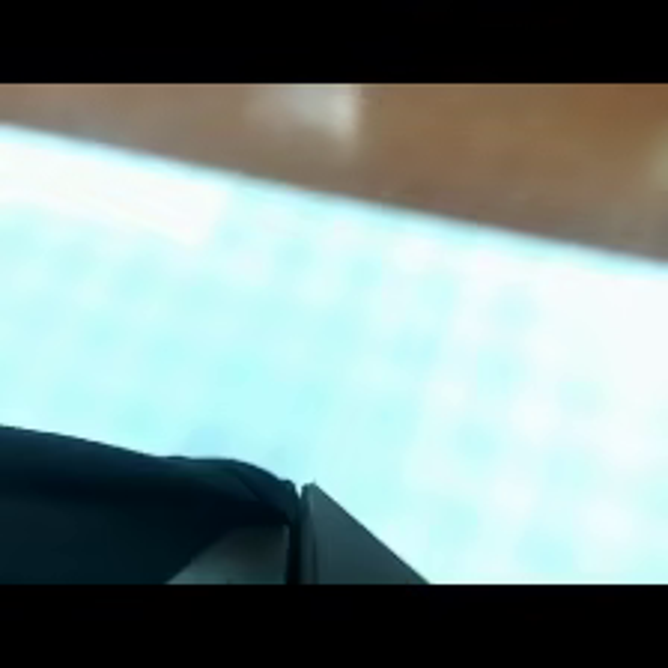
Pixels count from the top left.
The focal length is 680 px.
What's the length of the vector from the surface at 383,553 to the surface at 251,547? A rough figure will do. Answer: 3 cm
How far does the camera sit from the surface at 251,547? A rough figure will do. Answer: 15 cm
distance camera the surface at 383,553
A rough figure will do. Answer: 14 cm
